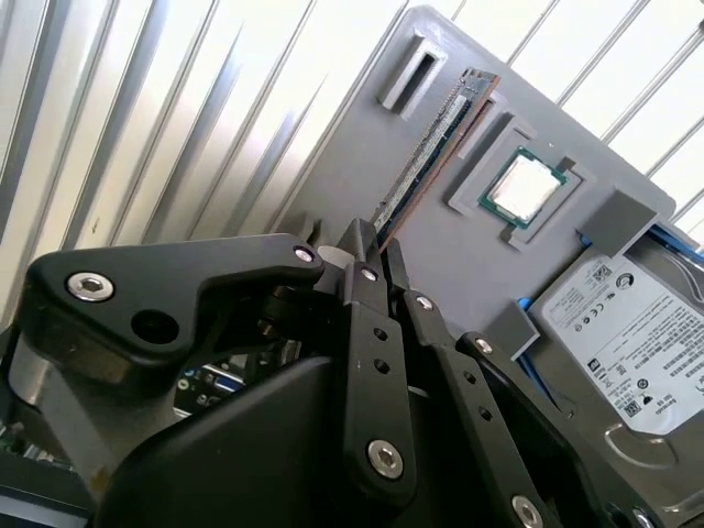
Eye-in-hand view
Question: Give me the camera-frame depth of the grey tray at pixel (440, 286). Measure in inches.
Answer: The grey tray at pixel (440, 286) sits about 11.3 in away.

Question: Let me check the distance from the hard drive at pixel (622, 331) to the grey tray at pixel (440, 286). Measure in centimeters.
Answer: About 10.5 cm apart.

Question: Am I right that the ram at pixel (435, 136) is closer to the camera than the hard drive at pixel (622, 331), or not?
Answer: Yes.

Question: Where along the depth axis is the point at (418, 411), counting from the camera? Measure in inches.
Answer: Maybe 3.3 in.

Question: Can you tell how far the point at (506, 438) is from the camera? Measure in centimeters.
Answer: It's 7.8 cm away.

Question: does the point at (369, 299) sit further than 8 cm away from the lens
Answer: Yes.

